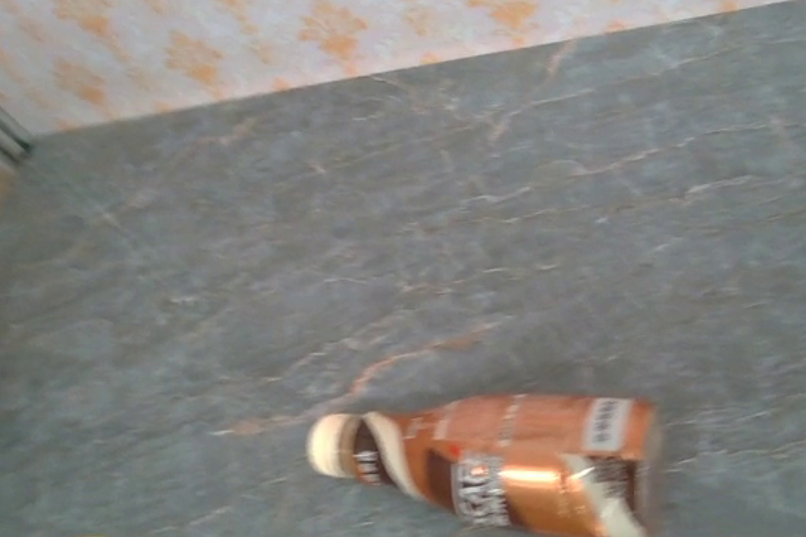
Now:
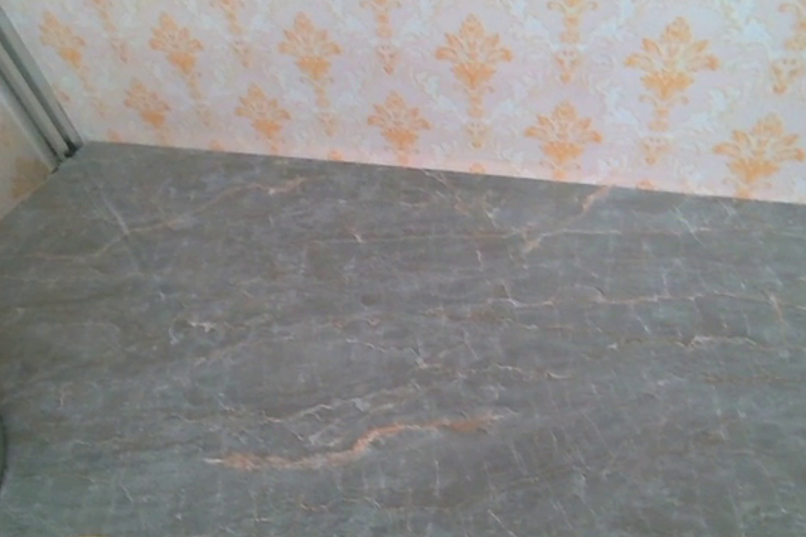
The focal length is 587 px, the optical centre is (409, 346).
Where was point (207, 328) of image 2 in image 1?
[190, 301]
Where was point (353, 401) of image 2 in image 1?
[343, 342]
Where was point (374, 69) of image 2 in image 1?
out of view
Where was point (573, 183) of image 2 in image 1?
[534, 46]
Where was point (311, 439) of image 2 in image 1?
[310, 389]
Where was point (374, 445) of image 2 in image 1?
[371, 382]
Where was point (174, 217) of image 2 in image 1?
[136, 195]
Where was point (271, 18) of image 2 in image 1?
out of view
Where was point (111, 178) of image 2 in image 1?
[68, 170]
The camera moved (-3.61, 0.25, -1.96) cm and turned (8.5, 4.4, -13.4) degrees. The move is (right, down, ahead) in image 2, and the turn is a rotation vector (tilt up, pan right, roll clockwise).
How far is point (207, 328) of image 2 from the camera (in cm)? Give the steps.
Match in image 1: (190, 301)
Lens distortion: small
Corrected for the turn = (190, 301) rotated by (-8.5, -4.4, 13.4) degrees = (146, 331)
Disparity in x = 146 - 207 = -61 px
Pixels from centre = 146 - 409 = -263 px
Depth = (focal length × move right - pixels from centre × move ahead) / disparity = (587 × (-3.61) - (-263) × (-1.96)) / (-61) = (-2119.07 - 515.48) / (-61) = -2634.55 / (-61) = 43.2 cm
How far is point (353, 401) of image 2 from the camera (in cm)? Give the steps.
Match in image 1: (343, 342)
Lens distortion: small
Corrected for the turn = (343, 342) rotated by (-8.5, -4.4, 13.4) degrees = (289, 408)
Disparity in x = 289 - 353 = -64 px
Pixels from centre = 289 - 409 = -120 px
Depth = (focal length × move right - pixels from centre × move ahead) / disparity = (587 × (-3.61) - (-120) × (-1.96)) / (-64) = (-2119.07 - 235.2) / (-64) = -2354.27 / (-64) = 36.8 cm
